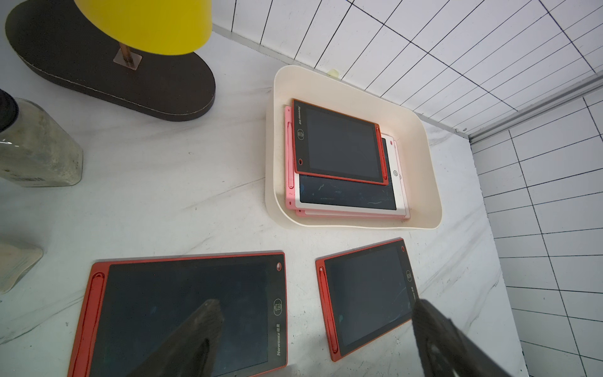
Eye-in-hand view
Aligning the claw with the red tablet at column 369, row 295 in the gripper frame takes 10.6 cm to the right and 24.6 cm down.
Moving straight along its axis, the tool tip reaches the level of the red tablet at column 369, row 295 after 19.9 cm.
